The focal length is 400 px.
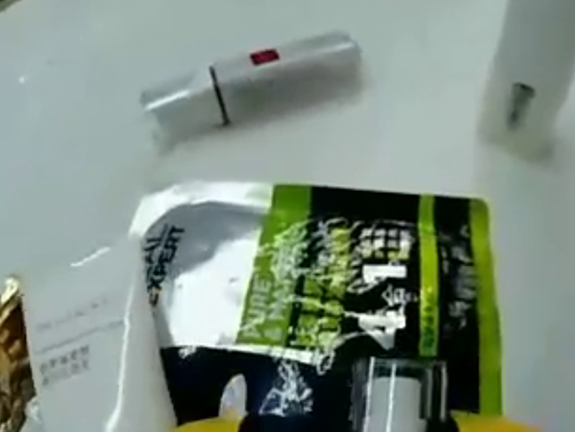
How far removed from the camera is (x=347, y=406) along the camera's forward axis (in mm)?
117

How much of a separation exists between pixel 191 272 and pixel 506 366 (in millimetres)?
127

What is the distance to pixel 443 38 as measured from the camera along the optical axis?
0.265 m

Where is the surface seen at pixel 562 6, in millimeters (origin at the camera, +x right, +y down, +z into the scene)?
(104, -87, 114)

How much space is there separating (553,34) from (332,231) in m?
0.126

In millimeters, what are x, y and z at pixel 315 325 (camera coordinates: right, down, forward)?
(10, 39, 137)

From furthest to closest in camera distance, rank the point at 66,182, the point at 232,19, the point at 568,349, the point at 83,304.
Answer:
the point at 232,19 → the point at 66,182 → the point at 83,304 → the point at 568,349

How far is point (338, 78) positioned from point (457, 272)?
0.131 m

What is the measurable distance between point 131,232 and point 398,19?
25.6 centimetres

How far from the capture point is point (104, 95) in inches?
10.34

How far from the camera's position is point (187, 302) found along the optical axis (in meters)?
0.149

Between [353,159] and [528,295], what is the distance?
102 mm

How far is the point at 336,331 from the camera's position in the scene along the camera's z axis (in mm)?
135

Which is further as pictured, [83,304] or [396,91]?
[396,91]

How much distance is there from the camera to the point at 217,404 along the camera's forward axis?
0.123 m

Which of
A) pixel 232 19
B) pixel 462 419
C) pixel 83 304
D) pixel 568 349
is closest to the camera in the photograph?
pixel 462 419

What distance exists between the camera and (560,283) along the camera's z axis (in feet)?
0.448

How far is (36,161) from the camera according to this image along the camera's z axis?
0.228 m

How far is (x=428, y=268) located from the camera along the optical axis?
5.72 inches

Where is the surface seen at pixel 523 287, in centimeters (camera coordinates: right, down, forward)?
(9.4, 2.8, 13.8)

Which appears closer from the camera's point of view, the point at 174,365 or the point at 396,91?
the point at 174,365

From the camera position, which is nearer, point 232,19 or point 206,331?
point 206,331

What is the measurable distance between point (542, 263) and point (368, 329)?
8.3 cm
